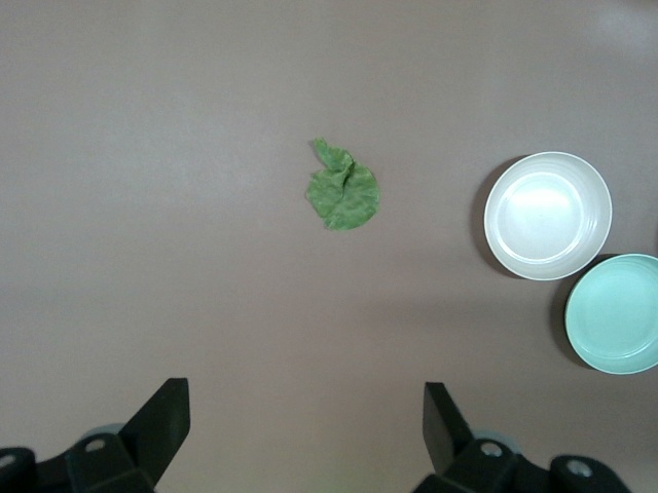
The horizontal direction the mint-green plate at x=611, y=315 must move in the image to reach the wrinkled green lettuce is left.
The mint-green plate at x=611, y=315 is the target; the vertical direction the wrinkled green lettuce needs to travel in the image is down.
